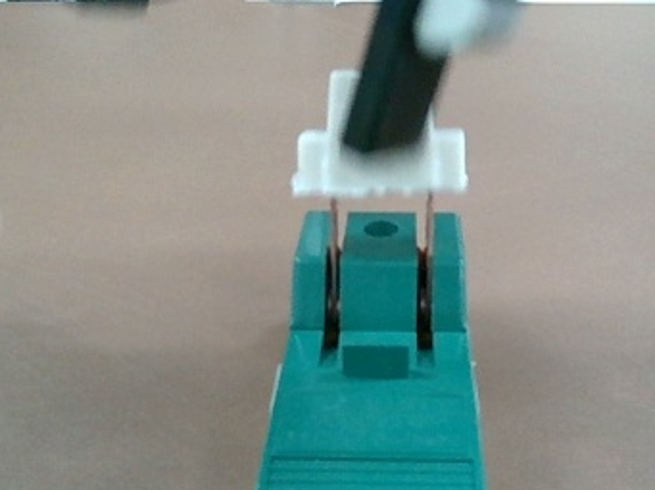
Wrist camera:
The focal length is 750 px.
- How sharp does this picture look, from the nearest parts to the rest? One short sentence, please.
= The dark bar near the top is quite blurry, while the rest is clearer but still a little soft and grainy.
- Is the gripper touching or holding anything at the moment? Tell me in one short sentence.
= A blurry black bar, probably the gripper's finger, overlaps the white piece, but it isn't clear whether they are touching.
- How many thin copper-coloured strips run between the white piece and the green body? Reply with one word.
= Two
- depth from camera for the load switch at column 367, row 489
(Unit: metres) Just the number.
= 0.135
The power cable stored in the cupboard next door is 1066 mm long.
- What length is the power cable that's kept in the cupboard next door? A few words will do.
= 1066 mm long
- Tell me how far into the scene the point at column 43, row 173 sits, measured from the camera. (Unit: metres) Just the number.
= 0.355
